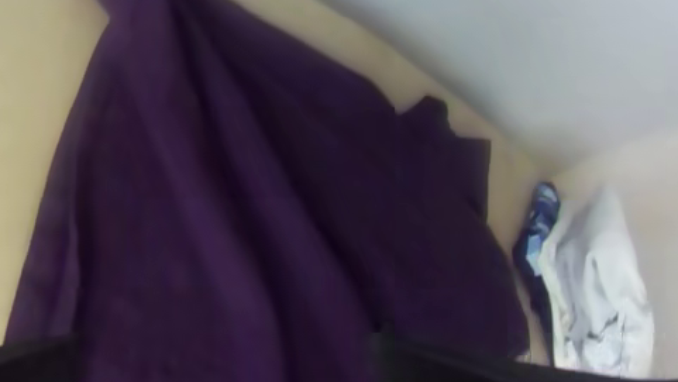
### i need the depth for the shirt at (219, 260)
In inches, please. Tell me briefly.
It's about 11.1 in away.

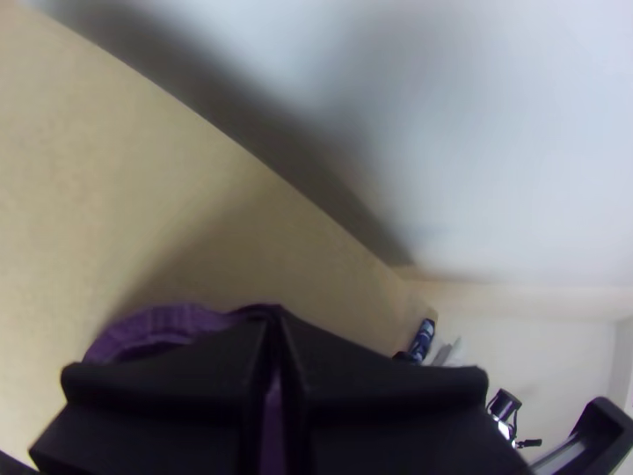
### i need the depth for the point at (335, 281)
In inches, please. Tell me briefly.
It's about 16.4 in away.

